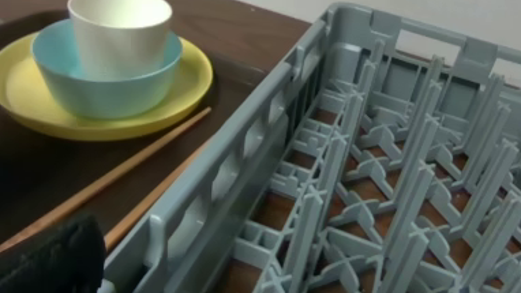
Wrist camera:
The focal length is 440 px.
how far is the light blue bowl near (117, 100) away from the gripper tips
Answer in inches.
11.7 in.
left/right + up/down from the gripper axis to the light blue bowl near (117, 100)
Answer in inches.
Left 6.1 in, down 3.3 in.
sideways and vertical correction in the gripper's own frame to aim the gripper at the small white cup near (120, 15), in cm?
Left 16.2 cm, down 2.8 cm.
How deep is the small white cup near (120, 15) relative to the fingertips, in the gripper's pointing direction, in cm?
28.7 cm.
